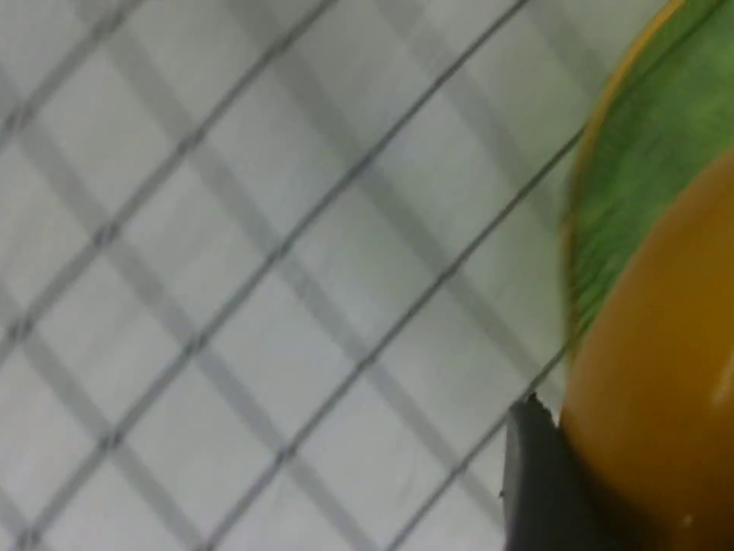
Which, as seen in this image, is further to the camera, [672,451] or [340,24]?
[340,24]

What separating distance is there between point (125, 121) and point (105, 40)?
2.9cm

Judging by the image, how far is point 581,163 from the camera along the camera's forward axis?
0.240 meters

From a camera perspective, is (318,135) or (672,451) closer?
(672,451)

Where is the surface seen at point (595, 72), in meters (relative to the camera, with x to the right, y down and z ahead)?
(0.082, -0.072, 0.249)

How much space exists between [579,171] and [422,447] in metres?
0.111

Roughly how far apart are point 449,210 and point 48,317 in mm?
147

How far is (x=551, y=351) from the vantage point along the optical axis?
0.246 m

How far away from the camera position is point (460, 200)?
24.8 cm

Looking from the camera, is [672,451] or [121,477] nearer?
[672,451]

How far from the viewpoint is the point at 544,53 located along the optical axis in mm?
249

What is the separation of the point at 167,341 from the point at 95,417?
3.6 cm

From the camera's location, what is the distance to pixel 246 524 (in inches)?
9.56

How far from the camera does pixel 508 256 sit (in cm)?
24.7

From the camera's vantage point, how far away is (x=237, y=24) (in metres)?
0.248

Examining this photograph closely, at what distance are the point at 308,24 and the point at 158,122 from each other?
6.3 centimetres

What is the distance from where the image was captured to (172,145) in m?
0.248

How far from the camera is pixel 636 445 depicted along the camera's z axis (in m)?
0.087

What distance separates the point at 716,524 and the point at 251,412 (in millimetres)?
186

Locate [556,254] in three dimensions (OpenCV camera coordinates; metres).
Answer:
(0.068, -0.007, 0.247)

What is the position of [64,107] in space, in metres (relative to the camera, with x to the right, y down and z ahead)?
(-0.107, -0.059, 0.248)
